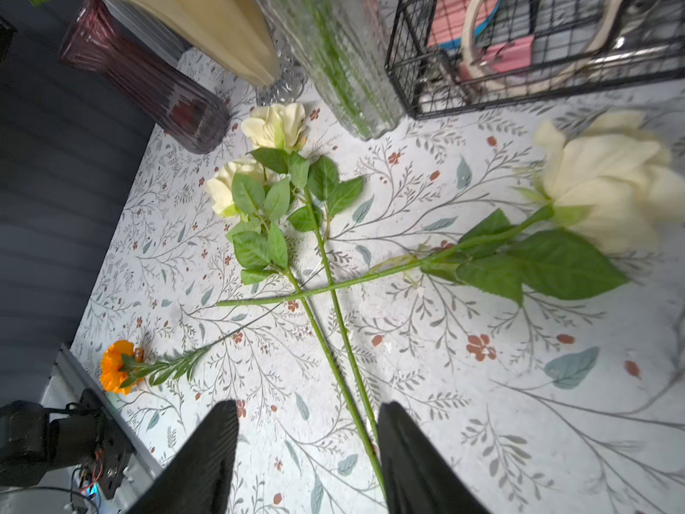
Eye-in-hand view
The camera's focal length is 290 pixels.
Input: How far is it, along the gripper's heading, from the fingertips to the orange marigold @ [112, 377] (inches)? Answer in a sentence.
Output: Looking down the gripper's axis, the fingertips are behind the orange marigold @ [112, 377] by 8.8 inches.
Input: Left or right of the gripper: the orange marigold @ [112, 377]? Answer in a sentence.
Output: Relative to my fingers, the orange marigold @ [112, 377] is on my left.
